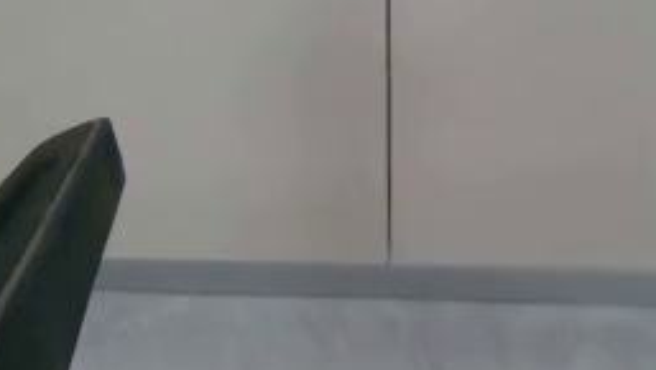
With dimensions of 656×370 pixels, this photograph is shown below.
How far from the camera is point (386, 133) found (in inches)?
30.31

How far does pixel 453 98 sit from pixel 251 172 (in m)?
0.21

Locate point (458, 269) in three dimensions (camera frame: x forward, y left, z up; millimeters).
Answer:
(945, -150, -97)

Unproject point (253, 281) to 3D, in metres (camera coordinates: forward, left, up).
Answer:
(1.002, 0.088, -0.117)

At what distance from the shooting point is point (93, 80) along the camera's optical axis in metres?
0.76

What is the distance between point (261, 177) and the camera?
819mm

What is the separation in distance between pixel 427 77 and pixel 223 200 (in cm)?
25.3

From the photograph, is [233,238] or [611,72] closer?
[611,72]

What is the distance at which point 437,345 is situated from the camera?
94.3cm

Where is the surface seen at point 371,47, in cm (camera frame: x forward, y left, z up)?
(70.7, -3.8, 11.8)

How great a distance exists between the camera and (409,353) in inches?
36.97

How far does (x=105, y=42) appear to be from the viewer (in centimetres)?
72.7

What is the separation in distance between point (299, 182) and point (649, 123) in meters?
0.34

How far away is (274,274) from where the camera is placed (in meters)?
0.99

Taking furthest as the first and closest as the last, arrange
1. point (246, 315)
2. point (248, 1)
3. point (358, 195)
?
point (246, 315) → point (358, 195) → point (248, 1)

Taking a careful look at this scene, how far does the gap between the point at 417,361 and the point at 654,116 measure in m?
0.38

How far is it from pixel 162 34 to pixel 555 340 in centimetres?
55.4

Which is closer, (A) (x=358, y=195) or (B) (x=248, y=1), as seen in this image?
(B) (x=248, y=1)

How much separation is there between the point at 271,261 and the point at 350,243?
0.447 ft

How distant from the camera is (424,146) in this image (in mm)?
775

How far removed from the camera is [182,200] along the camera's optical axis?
0.85m

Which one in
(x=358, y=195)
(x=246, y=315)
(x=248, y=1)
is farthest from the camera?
(x=246, y=315)
